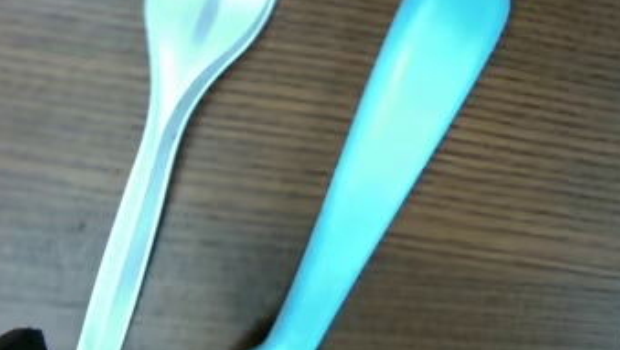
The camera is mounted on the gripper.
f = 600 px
Prompt: Is the spot at [0, 284] at less than 0.1 m from the camera?
Response: no

Prompt: At what distance from the camera does the spot at [103, 164] appear? (Unit: metres) Just the number.
Response: 0.150

Prompt: i need the depth for the spot at [333, 237]
(Unit: metres) Just the number.
Response: 0.146

Prompt: Checking: how far is the spot at [333, 237] from the spot at [229, 222]? (Unit: metres) Just the number.
Response: 0.028

Prompt: i need the depth for the spot at [320, 57]
(Unit: metres) Just the number.
Response: 0.138

Prompt: For the log: distance between the spot at [320, 57] and the spot at [103, 164]? (Unit: metres) Just the number.
Response: 0.061

